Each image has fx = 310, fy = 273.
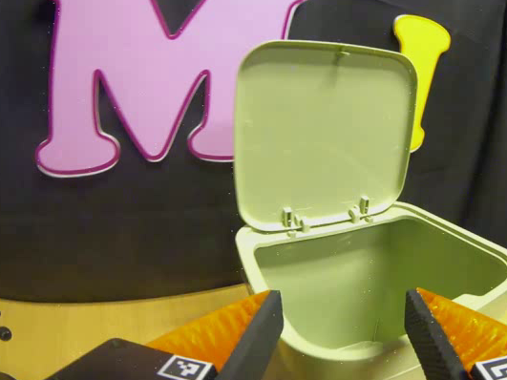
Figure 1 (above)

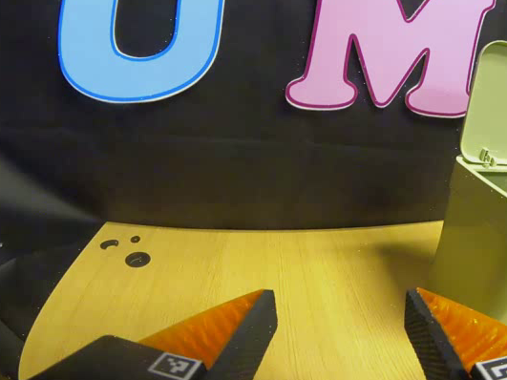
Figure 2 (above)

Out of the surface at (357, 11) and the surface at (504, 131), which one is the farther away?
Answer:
The surface at (357, 11).
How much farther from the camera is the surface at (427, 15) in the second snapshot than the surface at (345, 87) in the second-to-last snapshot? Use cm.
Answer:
10.4 cm.
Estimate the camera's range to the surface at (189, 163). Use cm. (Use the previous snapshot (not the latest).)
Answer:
39.6 cm.
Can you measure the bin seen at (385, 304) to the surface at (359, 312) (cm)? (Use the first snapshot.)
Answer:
3.7 cm.
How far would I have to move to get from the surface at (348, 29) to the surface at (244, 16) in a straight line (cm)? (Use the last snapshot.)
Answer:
15.9 cm.
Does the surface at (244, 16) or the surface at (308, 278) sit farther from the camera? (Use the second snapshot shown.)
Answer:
The surface at (308, 278).
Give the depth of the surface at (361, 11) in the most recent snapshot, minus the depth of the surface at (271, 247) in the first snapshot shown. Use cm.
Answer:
7.3 cm.
